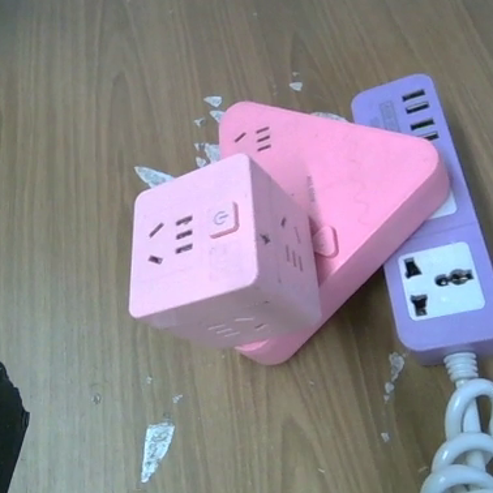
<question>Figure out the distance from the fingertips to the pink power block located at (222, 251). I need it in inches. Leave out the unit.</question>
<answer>3.8</answer>
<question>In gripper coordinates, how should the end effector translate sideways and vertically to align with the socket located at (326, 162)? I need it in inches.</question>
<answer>1.4 to the right / 0.8 down</answer>
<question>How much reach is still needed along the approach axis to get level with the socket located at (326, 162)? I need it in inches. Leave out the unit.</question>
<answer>6.9</answer>
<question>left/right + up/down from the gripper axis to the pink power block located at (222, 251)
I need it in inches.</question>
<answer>0.5 to the left / 1.0 down</answer>
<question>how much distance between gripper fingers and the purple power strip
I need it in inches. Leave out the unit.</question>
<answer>6.5</answer>
